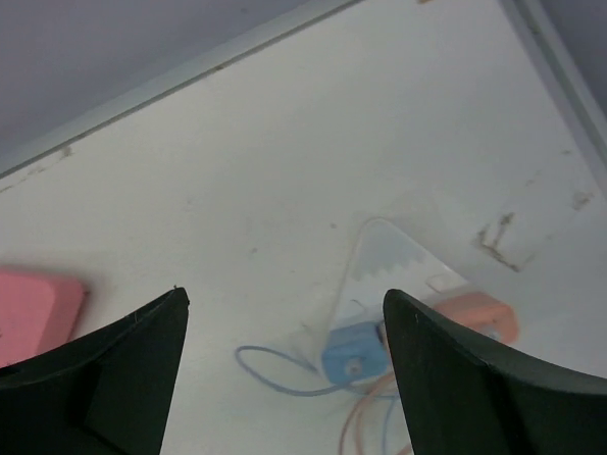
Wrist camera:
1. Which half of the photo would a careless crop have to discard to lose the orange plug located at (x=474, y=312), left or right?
right
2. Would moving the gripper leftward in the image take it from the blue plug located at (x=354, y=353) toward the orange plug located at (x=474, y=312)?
no
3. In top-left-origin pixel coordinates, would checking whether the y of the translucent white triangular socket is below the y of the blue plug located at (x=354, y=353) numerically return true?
yes
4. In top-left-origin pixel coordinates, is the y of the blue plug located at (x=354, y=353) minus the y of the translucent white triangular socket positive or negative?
positive
